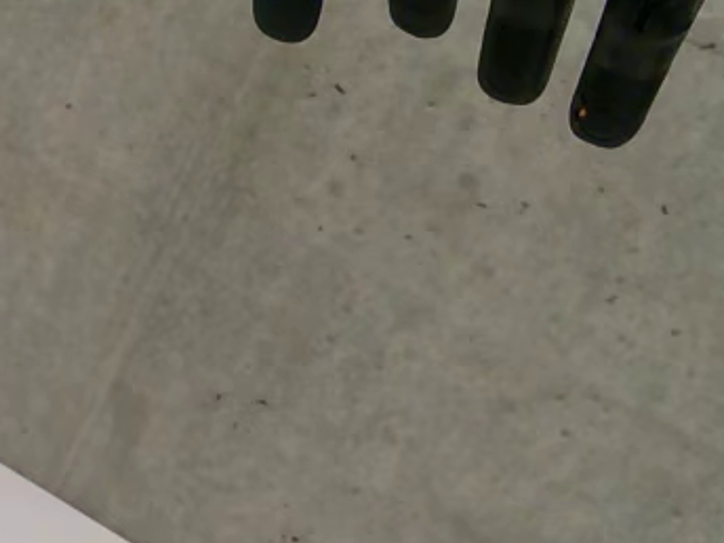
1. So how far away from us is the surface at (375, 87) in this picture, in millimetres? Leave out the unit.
681
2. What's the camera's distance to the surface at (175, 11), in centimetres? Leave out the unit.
70.2
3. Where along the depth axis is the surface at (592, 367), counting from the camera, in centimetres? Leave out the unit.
65.7
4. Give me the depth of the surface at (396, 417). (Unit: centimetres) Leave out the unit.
67.5
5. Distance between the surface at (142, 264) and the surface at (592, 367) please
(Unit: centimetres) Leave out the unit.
37.6
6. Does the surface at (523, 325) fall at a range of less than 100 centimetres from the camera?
Yes
